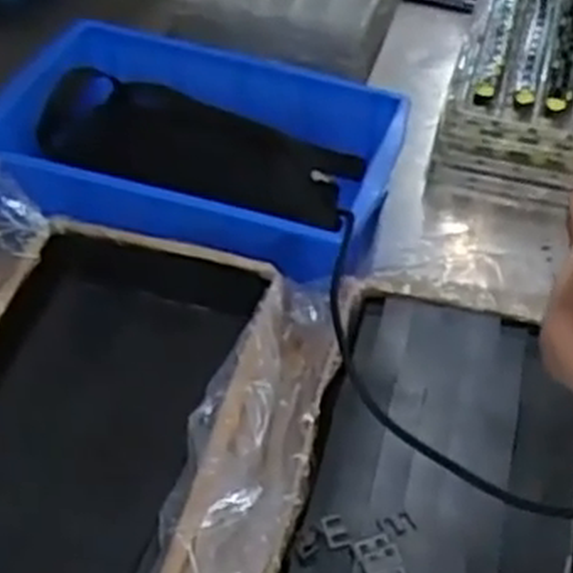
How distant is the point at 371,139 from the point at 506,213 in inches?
6.51

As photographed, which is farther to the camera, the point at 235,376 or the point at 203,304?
the point at 203,304

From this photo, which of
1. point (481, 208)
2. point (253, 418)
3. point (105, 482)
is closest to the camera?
point (253, 418)

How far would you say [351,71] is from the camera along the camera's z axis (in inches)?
43.03

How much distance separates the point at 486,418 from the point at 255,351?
0.183 meters

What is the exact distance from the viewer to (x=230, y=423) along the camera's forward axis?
690 mm

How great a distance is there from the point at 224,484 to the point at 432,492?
145 millimetres

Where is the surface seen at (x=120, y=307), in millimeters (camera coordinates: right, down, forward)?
(-143, 19, 841)

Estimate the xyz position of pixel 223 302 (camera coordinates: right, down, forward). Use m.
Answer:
(-0.055, 0.015, 0.841)

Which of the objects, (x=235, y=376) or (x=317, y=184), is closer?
(x=235, y=376)

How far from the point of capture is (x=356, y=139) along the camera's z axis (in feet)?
3.272

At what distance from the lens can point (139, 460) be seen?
810 mm

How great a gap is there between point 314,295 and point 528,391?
0.649 feet

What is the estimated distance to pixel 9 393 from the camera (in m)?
0.799

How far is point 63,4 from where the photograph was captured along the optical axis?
4.515 ft

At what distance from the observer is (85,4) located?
54.24 inches

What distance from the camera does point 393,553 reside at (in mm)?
619

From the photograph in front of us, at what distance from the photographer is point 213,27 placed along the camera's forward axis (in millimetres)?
1067

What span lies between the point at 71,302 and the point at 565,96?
54.4 centimetres

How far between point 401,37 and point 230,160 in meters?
0.418

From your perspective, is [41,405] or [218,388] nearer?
[218,388]

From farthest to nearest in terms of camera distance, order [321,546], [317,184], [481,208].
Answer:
[481,208] > [317,184] > [321,546]

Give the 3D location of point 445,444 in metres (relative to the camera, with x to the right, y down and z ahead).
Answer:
(0.116, 0.115, 0.684)
